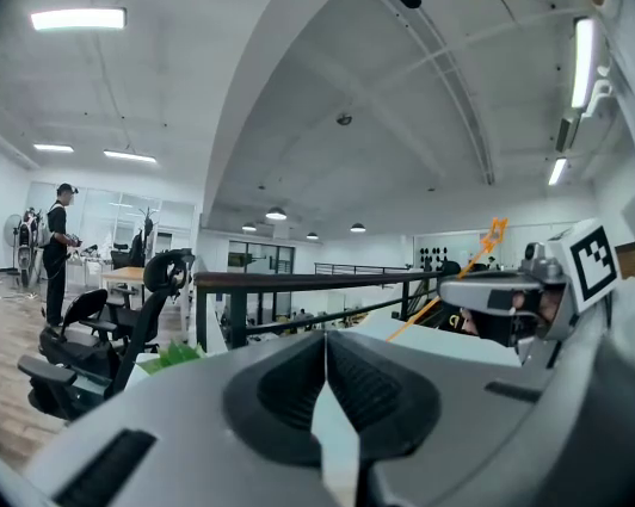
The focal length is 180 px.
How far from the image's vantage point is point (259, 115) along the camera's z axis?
2435mm

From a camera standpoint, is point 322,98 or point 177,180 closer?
point 322,98

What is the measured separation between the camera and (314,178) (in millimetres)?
4623

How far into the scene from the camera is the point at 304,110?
2.36m

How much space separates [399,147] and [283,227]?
4.22 meters

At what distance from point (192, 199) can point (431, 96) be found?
5.25m

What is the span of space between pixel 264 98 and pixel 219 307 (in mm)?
6212

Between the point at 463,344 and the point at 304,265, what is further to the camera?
the point at 304,265

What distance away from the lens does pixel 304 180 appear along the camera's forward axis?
4.73m

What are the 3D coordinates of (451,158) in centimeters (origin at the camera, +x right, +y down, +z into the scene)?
(298.5, -210.4, 307.8)

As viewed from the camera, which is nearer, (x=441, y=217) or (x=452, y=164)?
(x=452, y=164)

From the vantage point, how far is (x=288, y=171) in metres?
4.25

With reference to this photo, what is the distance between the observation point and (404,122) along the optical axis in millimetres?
2377

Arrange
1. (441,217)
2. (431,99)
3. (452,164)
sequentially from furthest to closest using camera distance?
(441,217) → (452,164) → (431,99)

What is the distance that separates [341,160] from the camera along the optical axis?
374.7cm

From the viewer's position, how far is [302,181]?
4.81 meters

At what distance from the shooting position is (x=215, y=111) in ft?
7.69

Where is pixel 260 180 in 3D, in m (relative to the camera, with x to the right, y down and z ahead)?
(-1.604, -2.022, 4.686)

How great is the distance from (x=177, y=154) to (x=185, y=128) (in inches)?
41.85

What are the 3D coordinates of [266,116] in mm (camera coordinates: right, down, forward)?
(-874, -2271, 2472)

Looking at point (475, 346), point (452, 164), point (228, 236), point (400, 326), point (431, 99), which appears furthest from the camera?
point (228, 236)

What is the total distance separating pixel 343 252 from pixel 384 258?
1416mm

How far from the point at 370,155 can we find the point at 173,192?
186.28 inches
